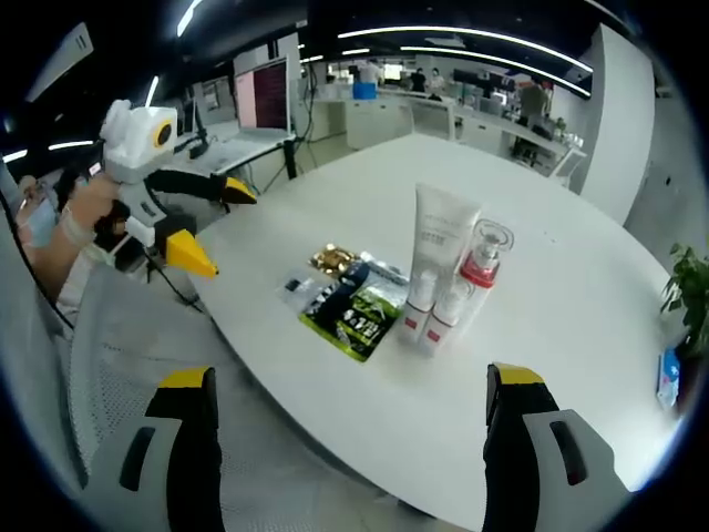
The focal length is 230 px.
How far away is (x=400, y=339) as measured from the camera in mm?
289

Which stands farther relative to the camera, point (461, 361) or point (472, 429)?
point (461, 361)

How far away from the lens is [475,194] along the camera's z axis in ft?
1.853

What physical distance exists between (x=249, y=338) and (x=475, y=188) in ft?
2.197

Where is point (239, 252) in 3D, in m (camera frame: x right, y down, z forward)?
(-0.220, -0.030, 0.431)

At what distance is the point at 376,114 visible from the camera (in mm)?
2233

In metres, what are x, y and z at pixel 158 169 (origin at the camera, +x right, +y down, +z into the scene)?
(-0.190, -0.098, 0.160)

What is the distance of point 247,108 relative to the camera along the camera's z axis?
0.608 meters

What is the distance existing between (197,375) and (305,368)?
19.9 centimetres

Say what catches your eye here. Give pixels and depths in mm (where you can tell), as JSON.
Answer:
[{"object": "black-and-green pouch", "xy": [355, 311], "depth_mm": 322}, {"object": "gold sachet", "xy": [330, 261], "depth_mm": 399}, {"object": "grey mesh chair", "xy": [122, 366]}, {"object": "red collar", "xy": [478, 266], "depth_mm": 191}, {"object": "white round table", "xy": [576, 333]}, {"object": "tall white tube", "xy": [438, 253], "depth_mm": 213}]

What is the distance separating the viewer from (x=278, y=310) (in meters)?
0.330

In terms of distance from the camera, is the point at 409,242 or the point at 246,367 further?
the point at 409,242

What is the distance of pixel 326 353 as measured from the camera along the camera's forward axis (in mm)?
281

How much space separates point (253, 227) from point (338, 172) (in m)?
0.327

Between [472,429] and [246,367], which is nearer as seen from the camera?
[472,429]

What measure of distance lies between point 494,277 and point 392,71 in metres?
4.937

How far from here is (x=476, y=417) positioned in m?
0.203

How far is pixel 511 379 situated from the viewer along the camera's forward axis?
0.075 meters
